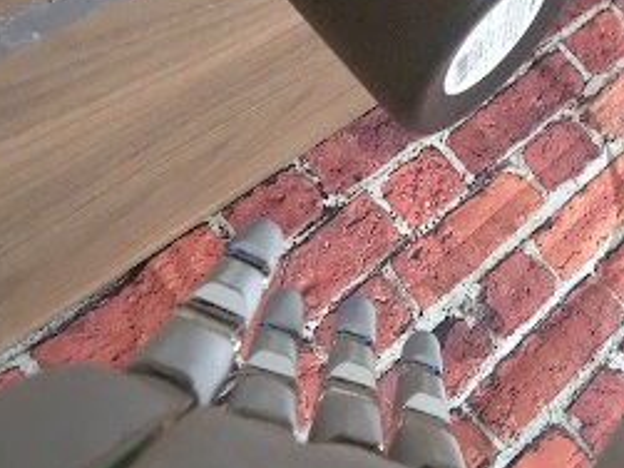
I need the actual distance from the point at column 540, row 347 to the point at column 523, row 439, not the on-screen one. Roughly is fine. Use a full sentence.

The real-world distance between the point at column 540, row 347 and the point at column 523, row 439 is approximately 9 cm.

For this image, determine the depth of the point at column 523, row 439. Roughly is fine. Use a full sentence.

In camera coordinates, the point at column 523, row 439 has a depth of 48 cm.

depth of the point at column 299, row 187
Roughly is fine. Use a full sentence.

In this image, the depth of the point at column 299, row 187 is roughly 56 cm.

